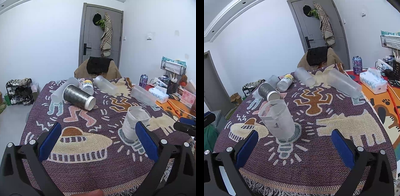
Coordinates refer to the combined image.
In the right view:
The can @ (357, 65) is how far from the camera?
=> 18.5in
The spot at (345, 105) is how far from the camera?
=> 12.0in
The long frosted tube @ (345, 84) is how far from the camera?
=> 13.3in
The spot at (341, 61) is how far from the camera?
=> 34.4in
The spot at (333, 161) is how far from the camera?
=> 6.3in
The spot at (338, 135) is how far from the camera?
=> 3.8in
